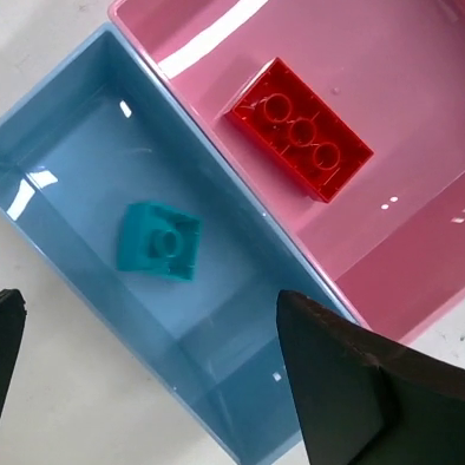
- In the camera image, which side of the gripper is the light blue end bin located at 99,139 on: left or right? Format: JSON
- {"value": "left"}
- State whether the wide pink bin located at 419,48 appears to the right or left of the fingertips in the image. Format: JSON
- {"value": "right"}
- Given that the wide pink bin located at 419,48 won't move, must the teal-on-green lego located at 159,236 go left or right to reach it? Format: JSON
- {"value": "right"}
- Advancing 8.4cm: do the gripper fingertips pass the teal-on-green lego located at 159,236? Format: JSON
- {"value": true}
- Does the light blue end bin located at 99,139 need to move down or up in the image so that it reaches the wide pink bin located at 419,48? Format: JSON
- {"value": "up"}
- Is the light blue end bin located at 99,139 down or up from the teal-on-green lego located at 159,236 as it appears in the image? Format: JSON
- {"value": "up"}
